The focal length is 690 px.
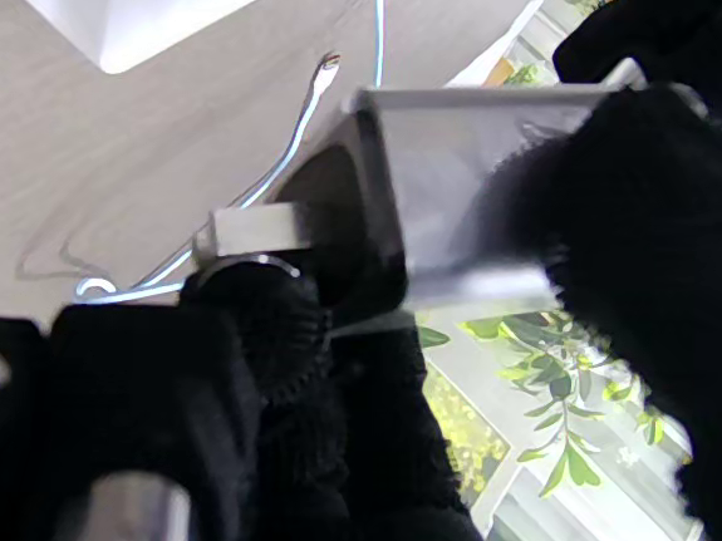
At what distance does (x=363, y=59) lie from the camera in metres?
0.429

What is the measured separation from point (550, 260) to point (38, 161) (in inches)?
6.24

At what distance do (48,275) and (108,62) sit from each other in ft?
0.555

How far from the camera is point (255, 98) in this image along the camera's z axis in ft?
1.061

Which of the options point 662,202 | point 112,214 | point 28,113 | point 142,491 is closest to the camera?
point 142,491

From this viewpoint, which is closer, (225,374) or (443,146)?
(225,374)

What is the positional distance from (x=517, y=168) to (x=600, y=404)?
59.5 centimetres

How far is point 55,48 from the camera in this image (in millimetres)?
160

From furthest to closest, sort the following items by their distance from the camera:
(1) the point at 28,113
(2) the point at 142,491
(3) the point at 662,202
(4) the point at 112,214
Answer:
(4) the point at 112,214
(1) the point at 28,113
(3) the point at 662,202
(2) the point at 142,491

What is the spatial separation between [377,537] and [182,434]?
43 mm

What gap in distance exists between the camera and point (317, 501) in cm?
9.1

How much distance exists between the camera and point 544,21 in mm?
894

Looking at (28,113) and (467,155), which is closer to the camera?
(467,155)

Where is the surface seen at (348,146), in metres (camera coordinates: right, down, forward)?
(-0.002, -0.017, 0.096)

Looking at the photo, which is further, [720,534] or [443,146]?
[443,146]

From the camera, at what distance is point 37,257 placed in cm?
24.7

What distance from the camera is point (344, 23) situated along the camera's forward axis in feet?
1.145

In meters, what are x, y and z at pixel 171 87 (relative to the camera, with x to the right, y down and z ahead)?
(-0.068, -0.066, 0.237)

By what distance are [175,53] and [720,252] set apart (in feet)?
0.615

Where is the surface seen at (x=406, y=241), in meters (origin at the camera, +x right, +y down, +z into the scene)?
(0.005, -0.004, 0.093)

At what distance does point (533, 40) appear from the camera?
886 mm

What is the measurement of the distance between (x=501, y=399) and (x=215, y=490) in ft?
1.913

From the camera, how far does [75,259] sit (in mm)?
284
